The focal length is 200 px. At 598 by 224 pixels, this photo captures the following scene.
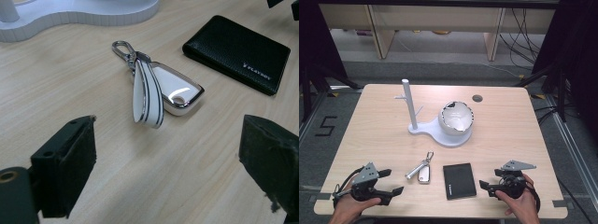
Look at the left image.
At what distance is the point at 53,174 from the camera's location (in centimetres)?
6.3

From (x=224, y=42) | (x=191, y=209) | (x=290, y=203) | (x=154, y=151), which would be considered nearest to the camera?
(x=290, y=203)

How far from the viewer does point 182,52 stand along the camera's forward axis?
251 mm

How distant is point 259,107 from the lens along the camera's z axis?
20.7 cm

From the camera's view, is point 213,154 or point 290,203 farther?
point 213,154

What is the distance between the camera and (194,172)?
154 mm

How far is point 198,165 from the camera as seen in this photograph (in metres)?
0.158

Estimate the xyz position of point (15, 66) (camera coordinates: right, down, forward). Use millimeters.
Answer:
(-133, -45, 202)

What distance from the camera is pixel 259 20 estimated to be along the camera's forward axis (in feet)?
1.119

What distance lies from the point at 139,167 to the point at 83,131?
0.078 m

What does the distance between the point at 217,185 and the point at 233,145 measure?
1.64 inches

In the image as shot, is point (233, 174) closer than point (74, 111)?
Yes

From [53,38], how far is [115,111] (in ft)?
0.432

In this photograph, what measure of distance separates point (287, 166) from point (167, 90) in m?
0.132

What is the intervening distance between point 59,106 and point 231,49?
202 millimetres

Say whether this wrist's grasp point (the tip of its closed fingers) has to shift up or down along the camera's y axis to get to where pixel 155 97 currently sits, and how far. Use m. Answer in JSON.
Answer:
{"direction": "up", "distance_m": 0.018}

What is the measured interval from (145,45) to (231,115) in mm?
133

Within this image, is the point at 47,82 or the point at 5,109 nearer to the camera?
the point at 5,109

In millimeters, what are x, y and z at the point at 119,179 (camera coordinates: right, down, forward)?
(-21, 48, 144)

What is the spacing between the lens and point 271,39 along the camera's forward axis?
274 mm

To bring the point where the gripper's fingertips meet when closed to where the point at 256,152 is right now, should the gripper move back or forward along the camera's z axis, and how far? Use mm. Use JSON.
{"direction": "back", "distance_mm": 31}

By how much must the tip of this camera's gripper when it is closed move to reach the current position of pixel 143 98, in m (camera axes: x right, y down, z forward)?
(-0.016, -0.018, 0.041)

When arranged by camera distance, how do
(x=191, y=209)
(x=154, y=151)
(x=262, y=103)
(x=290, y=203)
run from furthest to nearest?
(x=262, y=103) > (x=154, y=151) > (x=191, y=209) > (x=290, y=203)

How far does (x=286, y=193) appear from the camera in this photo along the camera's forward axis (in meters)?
0.065

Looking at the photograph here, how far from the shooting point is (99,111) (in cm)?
18.0

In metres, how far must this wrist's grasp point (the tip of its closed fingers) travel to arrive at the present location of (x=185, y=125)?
0.071

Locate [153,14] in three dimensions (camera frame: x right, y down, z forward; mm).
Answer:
(6, -144, 299)
